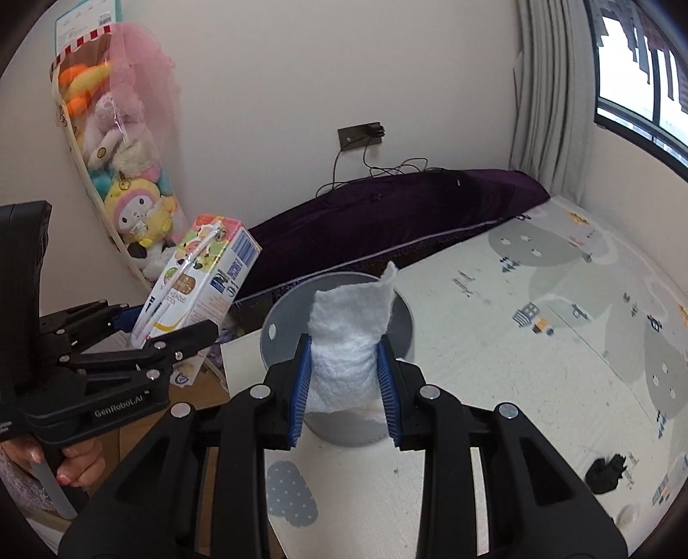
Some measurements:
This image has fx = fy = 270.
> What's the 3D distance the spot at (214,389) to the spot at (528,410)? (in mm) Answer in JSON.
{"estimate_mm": 1276}
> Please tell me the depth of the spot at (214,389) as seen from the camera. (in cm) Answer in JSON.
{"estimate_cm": 110.2}
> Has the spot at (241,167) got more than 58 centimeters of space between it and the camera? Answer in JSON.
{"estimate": true}
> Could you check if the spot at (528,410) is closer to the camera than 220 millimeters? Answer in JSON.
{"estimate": false}
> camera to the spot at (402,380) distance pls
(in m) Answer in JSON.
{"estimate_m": 0.086}
